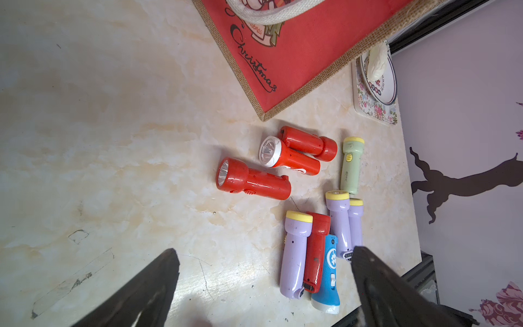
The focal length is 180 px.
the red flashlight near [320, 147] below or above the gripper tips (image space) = above
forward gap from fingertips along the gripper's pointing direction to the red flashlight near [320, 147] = 262 mm
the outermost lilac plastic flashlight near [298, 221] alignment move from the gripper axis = right by 57 mm; down by 135 mm
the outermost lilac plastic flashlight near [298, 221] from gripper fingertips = 215 mm
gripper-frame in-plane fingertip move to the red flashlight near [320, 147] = right by 110 mm; down by 56 mm
